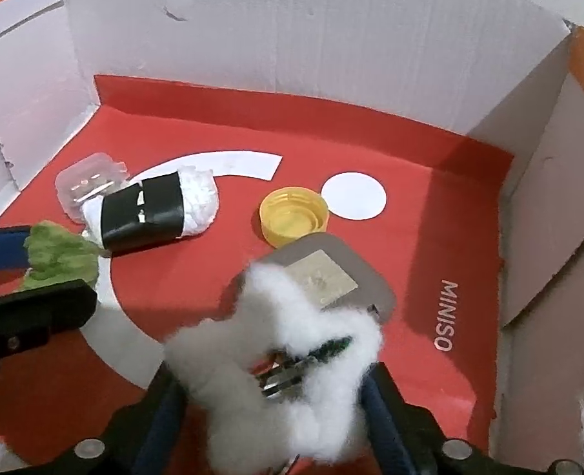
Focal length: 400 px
The surface at [556, 466] to the white fluffy star hair clip at [273, 368], how far, in cm? Just the number. -> 7.9
So how far away from us is the white fluffy star hair clip at [273, 368] in this picture, in cm? Just the number. -> 10.9
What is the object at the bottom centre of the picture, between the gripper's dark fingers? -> It is a white, fluffy, star-shaped item.
Can you tell if the surface at [153, 191] is more than 7.2 cm away from the camera? (Y/N) -> Y
So how far away from us is the surface at [556, 466] in this picture, in cm? Just the number. -> 6.0
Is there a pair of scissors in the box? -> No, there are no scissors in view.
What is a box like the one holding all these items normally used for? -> Storing or carrying things
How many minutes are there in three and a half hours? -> There are 210 minutes in three and a half hours.
